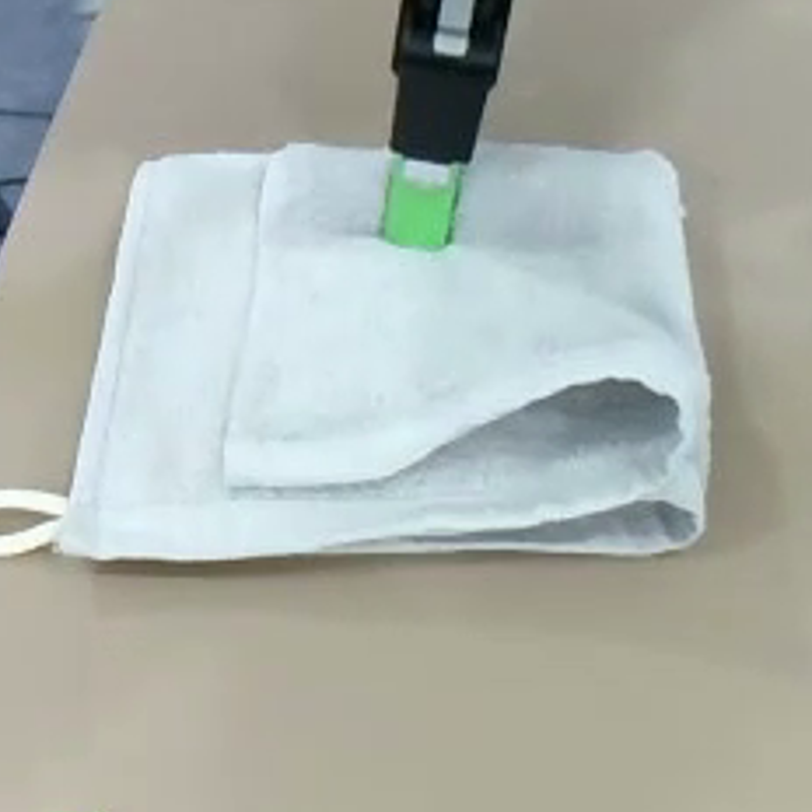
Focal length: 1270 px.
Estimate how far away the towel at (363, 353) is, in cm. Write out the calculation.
True size ≈ 20.1 cm
Opposite edges: (103, 353), (701, 353)
Size in the image = 701 - 103 = 598 px
Distance from the camera = focal length × true size / size in the image = 1270 × 20.1 / 598 = 42.7 cm
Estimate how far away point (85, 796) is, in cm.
33.6
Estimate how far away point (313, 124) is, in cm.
49.5
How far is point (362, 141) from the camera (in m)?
0.489
